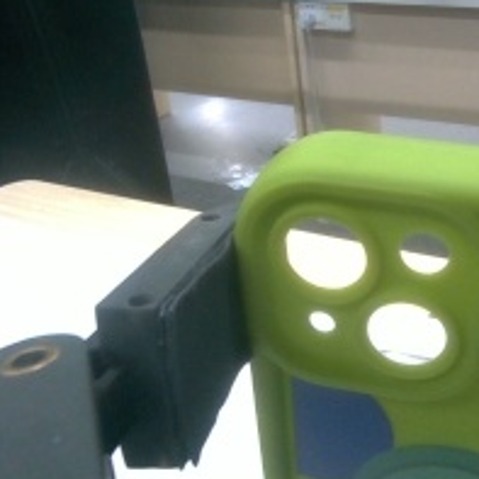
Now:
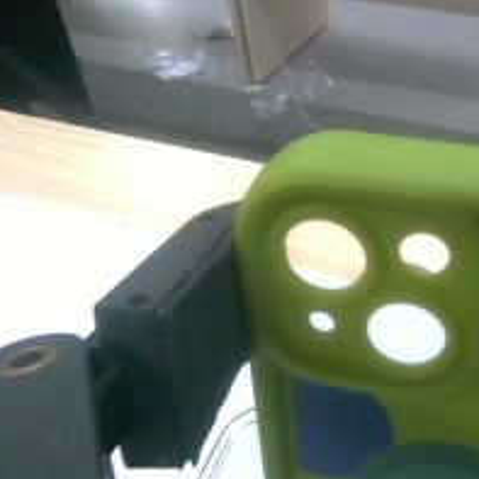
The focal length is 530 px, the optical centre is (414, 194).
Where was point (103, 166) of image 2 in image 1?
hidden
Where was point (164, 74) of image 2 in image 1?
[234, 184]
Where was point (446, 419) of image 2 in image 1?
moved
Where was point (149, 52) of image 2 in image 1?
[223, 166]
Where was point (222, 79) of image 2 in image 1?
hidden
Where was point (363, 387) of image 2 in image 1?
moved
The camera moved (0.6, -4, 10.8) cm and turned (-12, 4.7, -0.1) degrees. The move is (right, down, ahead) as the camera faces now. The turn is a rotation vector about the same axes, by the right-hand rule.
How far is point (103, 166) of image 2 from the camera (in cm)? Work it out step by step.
In image 1: hidden, so can't triangulate
Estimated depth ≈ 36.4 cm
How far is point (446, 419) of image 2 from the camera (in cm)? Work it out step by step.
In image 1: it moved, so can't triangulate
Estimated depth ≈ 9.1 cm
